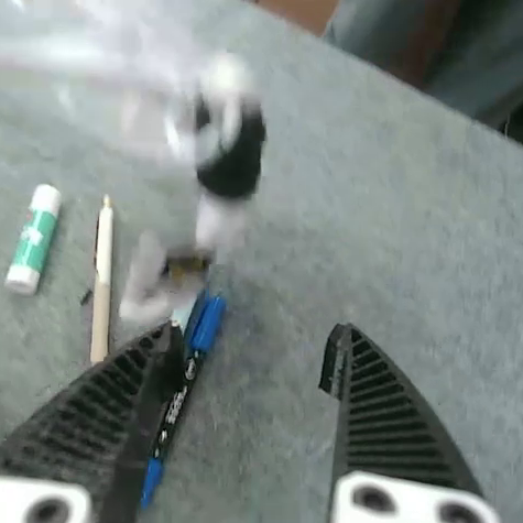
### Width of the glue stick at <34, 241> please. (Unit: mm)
I'd estimate 20 mm.

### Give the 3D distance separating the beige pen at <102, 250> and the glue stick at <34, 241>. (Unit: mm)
About 47 mm apart.

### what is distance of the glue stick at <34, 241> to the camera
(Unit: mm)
354 mm from the camera.

